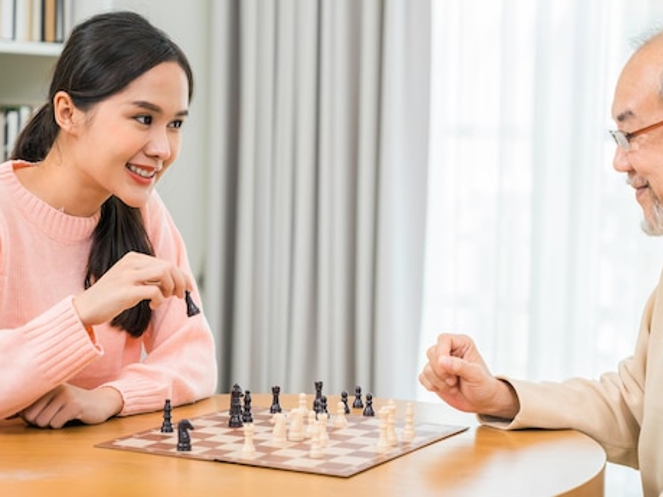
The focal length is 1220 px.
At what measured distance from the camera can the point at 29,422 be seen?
209cm

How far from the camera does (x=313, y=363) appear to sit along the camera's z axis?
405 centimetres

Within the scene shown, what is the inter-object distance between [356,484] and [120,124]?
875mm

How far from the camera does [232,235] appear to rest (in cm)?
420

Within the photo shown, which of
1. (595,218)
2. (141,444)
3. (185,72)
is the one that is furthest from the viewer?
(595,218)

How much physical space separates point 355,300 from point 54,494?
7.81 feet

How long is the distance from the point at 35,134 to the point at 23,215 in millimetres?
282

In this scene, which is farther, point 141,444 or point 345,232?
point 345,232

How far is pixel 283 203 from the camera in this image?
404cm

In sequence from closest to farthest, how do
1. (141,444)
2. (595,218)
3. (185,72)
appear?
1. (141,444)
2. (185,72)
3. (595,218)

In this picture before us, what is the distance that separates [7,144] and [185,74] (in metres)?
1.27

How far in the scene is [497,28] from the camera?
3.73 meters

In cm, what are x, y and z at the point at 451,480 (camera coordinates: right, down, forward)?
(17, 34, 177)

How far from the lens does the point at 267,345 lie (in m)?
4.10

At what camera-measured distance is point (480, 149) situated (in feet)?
12.4

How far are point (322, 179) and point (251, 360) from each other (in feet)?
2.17

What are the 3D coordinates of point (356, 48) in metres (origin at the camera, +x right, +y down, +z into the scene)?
(0.08, -0.65, 3.96)

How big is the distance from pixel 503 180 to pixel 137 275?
6.30ft

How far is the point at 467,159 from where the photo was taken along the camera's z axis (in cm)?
380

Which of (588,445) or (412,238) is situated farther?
(412,238)

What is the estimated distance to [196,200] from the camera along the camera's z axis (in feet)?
13.8

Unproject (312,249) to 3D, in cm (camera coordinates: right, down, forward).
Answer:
(-6, 0, 402)

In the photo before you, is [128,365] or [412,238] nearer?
[128,365]
